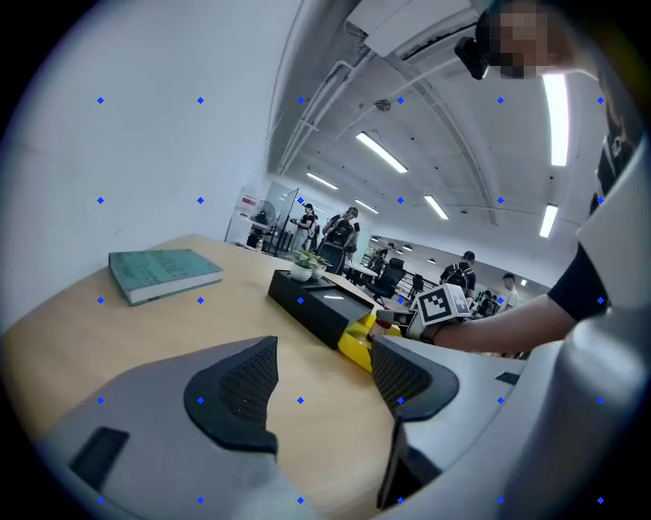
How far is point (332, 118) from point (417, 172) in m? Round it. It comes to 2.6 meters.
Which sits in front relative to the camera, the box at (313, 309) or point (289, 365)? Point (289, 365) sits closer.
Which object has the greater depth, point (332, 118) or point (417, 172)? Point (417, 172).
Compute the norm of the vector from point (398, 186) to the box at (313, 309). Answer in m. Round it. They're about 5.6 meters apart.
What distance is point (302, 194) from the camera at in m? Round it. 5.2 meters.
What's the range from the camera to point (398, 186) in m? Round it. Looks like 4.6 meters.
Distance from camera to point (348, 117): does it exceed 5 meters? no
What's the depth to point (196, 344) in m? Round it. It's about 0.2 meters away.
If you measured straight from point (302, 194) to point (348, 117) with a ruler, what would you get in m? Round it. Approximately 3.0 meters.
